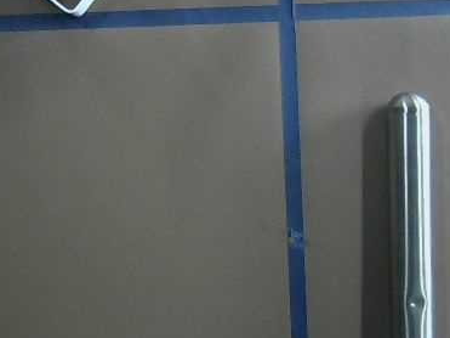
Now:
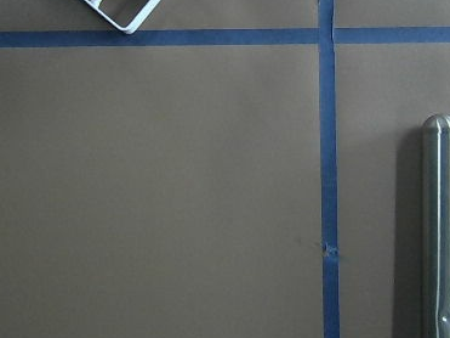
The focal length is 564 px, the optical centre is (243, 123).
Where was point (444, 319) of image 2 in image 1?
[412, 304]
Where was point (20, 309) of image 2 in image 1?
out of view
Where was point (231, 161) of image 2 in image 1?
[189, 147]
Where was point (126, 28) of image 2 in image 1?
[74, 10]
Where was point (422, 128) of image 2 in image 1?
[388, 107]
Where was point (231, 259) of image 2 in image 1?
[192, 248]
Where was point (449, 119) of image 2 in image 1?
[415, 98]
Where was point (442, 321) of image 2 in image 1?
[410, 306]
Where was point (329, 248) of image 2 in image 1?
[294, 234]
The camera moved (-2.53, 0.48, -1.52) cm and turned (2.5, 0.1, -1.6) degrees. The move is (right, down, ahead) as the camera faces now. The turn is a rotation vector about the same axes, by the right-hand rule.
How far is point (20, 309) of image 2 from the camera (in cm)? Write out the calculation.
Same point in image 1: out of view, so can't triangulate
Depth by eye ≈ 34.5 cm
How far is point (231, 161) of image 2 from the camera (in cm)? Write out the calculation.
Same point in image 1: (189, 147)
Lens distortion: small
Without the rotation = (189, 147) rotated by (-2.5, -0.1, 1.6) degrees = (187, 170)
Shift in x = 187 − 231 = -44 px
Pixels from centre = 187 − 243 = -56 px
Depth = (focal length × move right − pixels from centre × move ahead) ÷ shift = (564 × (-2.53) − (-56) × (-1.52)) ÷ (-44) = (-1426.92 − 85.12) ÷ (-44) = -1512.04 ÷ (-44) = 34.4 cm
